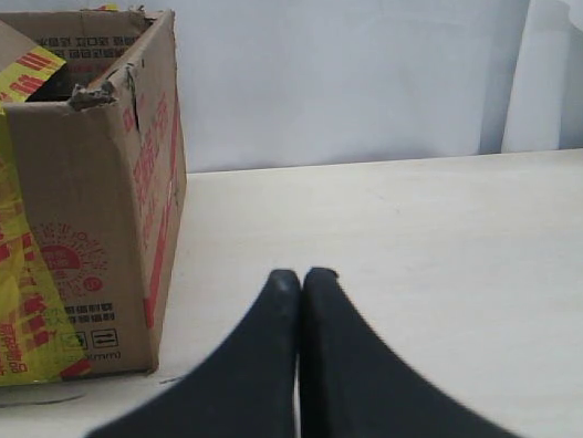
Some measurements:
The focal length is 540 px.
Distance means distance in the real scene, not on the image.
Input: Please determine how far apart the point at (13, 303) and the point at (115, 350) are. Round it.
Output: 0.07 m.
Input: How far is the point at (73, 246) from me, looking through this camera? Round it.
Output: 0.31 m.
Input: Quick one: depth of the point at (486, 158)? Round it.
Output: 0.67 m.
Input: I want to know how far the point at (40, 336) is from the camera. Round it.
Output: 0.34 m.
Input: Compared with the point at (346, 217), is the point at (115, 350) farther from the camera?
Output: No.
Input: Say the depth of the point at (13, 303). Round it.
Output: 0.32 m.
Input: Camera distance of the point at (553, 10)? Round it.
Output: 0.61 m.
